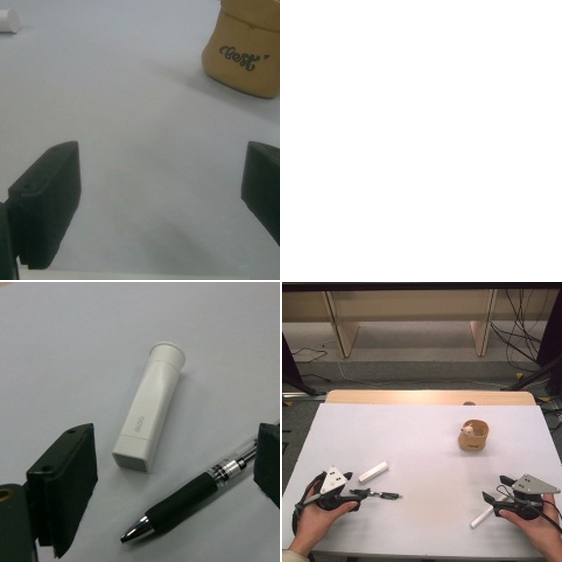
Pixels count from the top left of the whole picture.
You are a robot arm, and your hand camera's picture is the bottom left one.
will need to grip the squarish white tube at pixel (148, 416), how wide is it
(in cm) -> I'd put it at 2.2 cm.
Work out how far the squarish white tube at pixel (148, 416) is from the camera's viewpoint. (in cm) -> It's 14.5 cm away.
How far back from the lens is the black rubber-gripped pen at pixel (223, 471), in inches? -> Roughly 5.3 in.
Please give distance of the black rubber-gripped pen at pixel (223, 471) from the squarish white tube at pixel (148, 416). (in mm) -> Around 51 mm, point to point.
